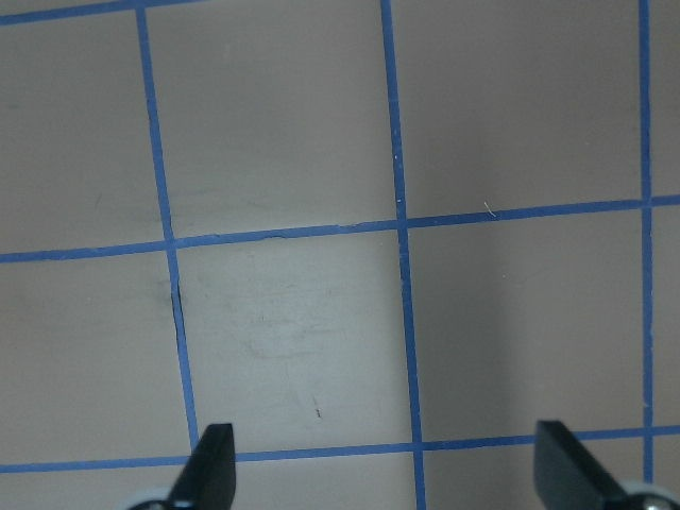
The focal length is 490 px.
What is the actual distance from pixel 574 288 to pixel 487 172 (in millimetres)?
148

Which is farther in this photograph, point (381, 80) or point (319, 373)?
point (319, 373)

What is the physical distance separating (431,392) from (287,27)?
39.8 centimetres

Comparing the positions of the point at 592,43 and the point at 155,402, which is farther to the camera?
the point at 155,402

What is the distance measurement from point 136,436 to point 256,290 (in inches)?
8.36

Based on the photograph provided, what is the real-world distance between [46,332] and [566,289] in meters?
0.549

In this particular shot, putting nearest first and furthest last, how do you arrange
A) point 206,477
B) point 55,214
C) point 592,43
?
1. point 206,477
2. point 592,43
3. point 55,214

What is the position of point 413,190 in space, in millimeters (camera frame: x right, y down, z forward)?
(69, -64, 493)

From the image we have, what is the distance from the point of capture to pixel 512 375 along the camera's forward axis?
0.512 meters

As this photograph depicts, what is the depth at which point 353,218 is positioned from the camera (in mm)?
500

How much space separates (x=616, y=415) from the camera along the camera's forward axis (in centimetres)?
51.2

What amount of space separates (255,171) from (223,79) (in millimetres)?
96

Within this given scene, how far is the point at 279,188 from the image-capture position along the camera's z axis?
49.9 cm

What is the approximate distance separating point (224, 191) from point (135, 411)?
260 mm

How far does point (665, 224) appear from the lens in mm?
487

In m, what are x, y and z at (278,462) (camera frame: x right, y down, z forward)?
(-0.072, 0.227, 0.534)

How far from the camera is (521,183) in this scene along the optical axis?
48.8 cm

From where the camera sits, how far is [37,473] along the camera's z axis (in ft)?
1.799

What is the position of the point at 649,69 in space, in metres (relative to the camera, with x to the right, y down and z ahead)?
(0.293, -0.178, 0.470)

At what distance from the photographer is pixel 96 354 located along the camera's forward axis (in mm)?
528

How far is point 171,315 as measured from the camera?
0.520 m

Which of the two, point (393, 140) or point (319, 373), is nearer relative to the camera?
point (393, 140)

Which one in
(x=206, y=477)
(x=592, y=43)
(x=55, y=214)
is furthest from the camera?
(x=55, y=214)
